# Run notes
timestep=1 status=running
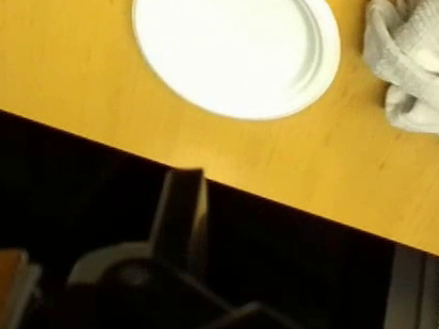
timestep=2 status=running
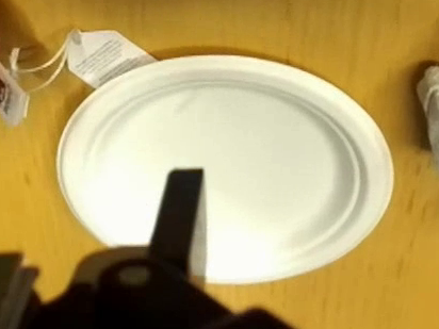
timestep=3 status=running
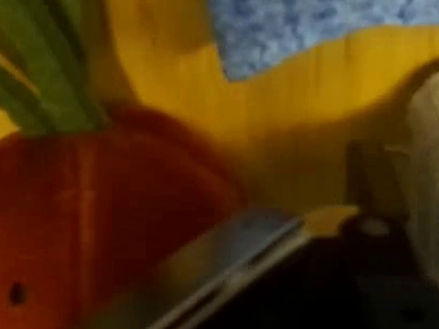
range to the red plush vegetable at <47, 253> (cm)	15
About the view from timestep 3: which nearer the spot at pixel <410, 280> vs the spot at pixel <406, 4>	spot at pixel <410, 280>
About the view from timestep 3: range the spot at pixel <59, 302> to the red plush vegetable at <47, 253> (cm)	1
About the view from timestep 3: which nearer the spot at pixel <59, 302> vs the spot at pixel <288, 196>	spot at pixel <59, 302>
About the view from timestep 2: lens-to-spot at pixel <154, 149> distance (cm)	40
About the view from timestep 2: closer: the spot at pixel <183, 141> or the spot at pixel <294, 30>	spot at pixel <294, 30>
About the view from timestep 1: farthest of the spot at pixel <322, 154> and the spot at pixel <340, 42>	spot at pixel <322, 154>
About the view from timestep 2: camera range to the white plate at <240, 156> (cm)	39
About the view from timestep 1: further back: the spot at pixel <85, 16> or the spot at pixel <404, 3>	spot at pixel <85, 16>
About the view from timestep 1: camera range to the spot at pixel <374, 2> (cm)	55
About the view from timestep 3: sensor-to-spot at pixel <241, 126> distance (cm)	18
